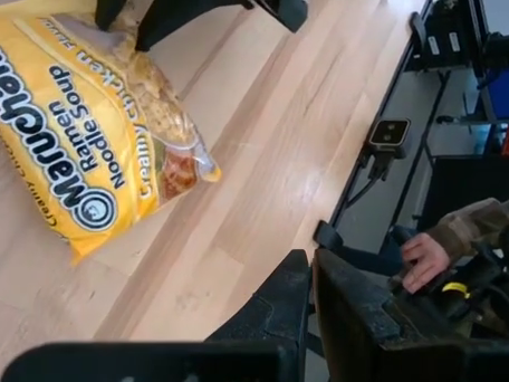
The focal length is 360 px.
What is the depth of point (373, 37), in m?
0.470
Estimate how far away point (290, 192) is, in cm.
37.4
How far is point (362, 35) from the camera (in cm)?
44.9
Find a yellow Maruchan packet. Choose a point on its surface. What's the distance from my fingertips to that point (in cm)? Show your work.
Where the fingertips would meet: at (313, 266), depth ≈ 11.0 cm
Yellow Maruchan packet: at (71, 95), depth ≈ 18.7 cm
Ahead = object depth - fingertip depth = 18.7 - 11.0 = 7.7 cm
Right of the fingertips ≈ -11.8 cm
Down from the fingertips ≈ -7.5 cm
Distance = √(ahead² + right² + down²) = √(7.7² + (-11.8)² + (-7.5)²) = 16.0 cm
